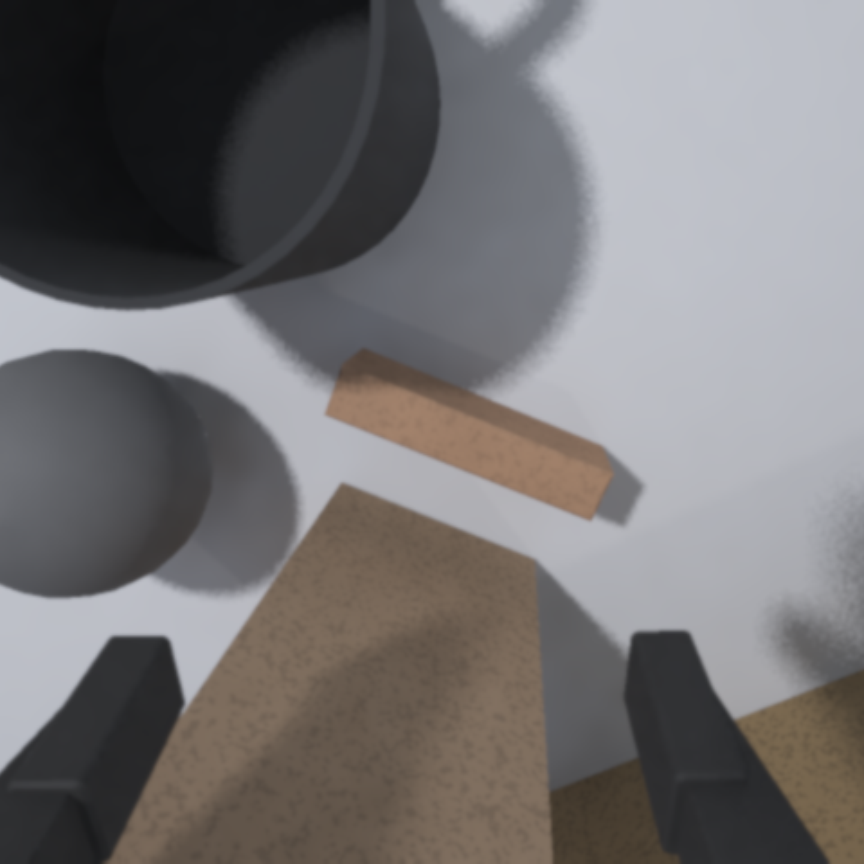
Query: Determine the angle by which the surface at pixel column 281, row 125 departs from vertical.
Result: 90°.
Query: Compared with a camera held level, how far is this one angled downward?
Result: 72°.
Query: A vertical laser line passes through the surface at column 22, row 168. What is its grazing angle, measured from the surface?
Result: 0°.
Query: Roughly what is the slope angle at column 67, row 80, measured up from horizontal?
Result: 90°.
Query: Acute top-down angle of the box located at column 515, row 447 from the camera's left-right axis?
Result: 21°.
